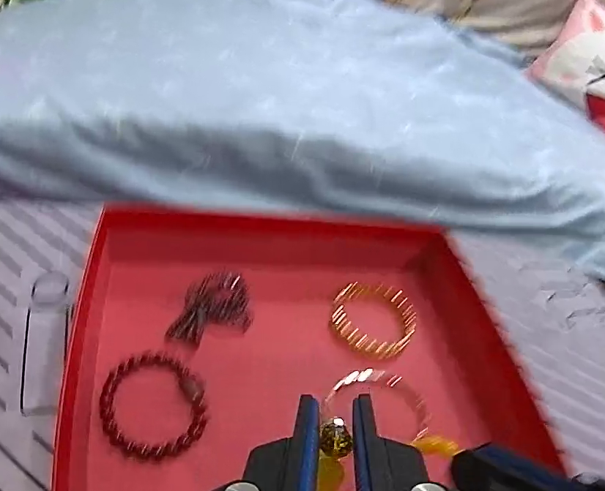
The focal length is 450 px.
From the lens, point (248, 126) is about 41.2 centimeters away.
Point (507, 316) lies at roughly 33.6 centimeters from the camera.
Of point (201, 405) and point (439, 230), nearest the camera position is point (201, 405).
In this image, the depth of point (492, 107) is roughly 68.0 centimeters.
